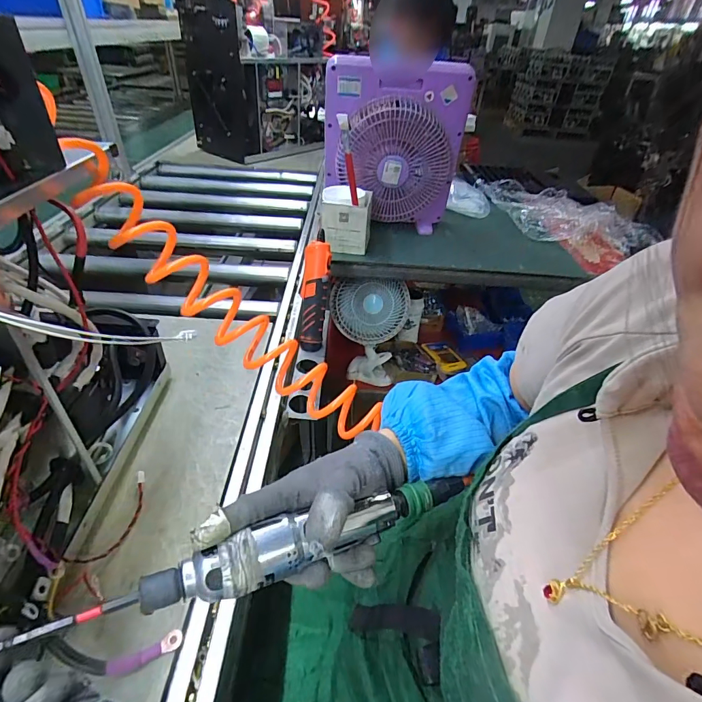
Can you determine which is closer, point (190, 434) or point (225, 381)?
point (190, 434)

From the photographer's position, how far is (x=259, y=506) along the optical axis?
29.0 centimetres

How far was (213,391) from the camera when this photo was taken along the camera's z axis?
1.988 ft

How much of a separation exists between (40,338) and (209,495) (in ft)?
0.81

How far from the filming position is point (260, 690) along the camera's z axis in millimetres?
474

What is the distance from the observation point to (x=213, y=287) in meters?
0.91

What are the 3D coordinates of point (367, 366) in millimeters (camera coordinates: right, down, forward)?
(48, 47, 1164)

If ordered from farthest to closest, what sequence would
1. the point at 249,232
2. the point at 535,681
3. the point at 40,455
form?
the point at 249,232 → the point at 40,455 → the point at 535,681

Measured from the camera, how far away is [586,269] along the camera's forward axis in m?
0.97

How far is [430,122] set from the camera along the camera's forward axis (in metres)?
0.87

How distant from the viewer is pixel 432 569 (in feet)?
1.33

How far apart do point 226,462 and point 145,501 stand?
0.10m

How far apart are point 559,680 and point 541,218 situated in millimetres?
1136

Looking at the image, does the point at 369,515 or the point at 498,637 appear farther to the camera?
the point at 369,515

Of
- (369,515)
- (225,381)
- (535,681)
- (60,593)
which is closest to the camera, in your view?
(535,681)

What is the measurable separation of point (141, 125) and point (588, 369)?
2.46m

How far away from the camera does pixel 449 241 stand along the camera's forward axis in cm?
100.0

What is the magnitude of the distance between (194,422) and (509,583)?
45.6 centimetres

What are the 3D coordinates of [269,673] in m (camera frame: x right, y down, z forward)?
(-0.100, 0.395, 0.490)

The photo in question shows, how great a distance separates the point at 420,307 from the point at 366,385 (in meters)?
0.30

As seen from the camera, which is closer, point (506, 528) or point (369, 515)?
point (506, 528)

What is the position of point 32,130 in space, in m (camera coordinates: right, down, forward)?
(-0.273, -0.190, 0.343)

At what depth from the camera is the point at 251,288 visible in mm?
927
